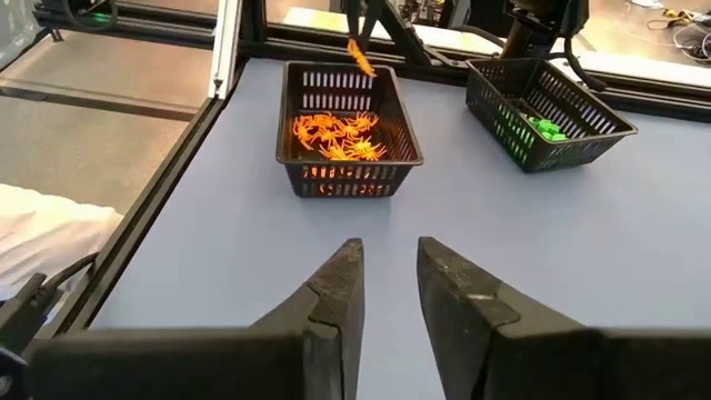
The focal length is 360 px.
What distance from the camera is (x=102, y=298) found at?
23.2cm

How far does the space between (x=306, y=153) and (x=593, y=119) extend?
30.4 cm

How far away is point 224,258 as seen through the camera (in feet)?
0.864

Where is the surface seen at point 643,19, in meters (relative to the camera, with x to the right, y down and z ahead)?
(2.472, -1.521, 3.061)

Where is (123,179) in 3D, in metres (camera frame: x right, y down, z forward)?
(-0.828, -0.065, 1.289)

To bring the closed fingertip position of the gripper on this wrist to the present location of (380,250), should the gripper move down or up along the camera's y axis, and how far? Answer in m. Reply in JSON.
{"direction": "down", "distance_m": 0.023}

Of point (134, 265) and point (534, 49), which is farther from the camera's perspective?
point (534, 49)

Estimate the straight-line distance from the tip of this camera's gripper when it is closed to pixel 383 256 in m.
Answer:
0.174

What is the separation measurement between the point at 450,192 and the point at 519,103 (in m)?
0.202

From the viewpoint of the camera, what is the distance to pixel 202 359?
3.5 cm

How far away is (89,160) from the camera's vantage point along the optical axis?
1.333 meters

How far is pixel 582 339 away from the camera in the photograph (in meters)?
0.040

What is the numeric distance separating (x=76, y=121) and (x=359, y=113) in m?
1.603

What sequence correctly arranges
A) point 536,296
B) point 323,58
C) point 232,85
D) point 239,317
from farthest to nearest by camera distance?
point 323,58, point 232,85, point 536,296, point 239,317

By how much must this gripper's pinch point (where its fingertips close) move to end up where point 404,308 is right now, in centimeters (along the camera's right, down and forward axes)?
(2.5, 5.9, 14.3)

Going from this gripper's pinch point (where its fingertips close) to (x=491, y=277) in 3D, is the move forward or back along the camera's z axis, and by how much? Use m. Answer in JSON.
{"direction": "back", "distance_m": 0.032}

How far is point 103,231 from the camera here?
567 millimetres

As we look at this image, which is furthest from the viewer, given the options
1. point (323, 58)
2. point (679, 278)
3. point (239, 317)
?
point (323, 58)

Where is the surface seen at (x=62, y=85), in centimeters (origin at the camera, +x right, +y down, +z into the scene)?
(-133.5, -51.5, 163.8)

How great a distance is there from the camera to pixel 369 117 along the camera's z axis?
38.8 centimetres

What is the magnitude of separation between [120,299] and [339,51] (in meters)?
0.372

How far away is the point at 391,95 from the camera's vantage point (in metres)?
0.355

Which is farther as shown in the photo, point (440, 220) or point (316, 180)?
point (440, 220)

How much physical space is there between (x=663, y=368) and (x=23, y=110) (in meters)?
2.064

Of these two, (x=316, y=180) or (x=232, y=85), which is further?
(x=232, y=85)

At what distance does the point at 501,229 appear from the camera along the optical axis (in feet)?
1.028

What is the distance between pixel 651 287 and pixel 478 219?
14.3cm
